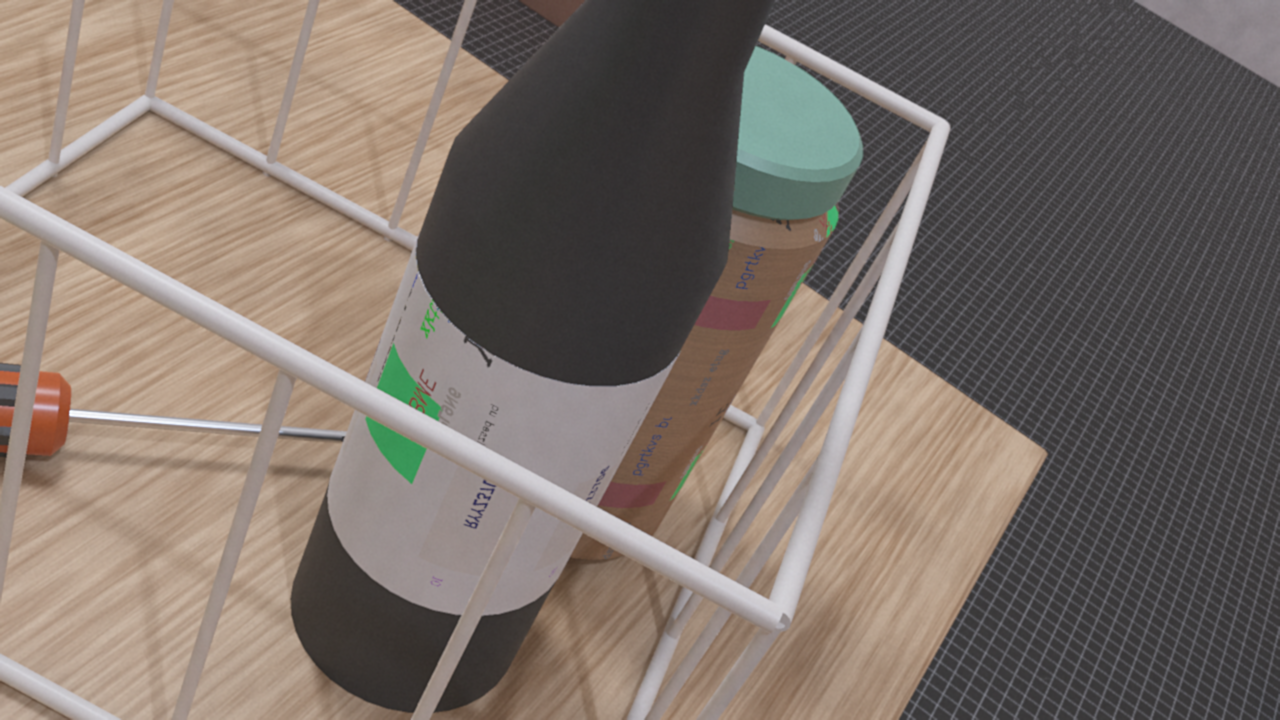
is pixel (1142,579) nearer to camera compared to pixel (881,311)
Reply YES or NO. NO
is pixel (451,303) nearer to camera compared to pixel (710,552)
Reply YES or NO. YES
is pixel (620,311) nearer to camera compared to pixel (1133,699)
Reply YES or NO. YES
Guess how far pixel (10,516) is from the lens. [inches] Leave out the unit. 11.3
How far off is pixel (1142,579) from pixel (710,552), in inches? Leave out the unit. 53.9
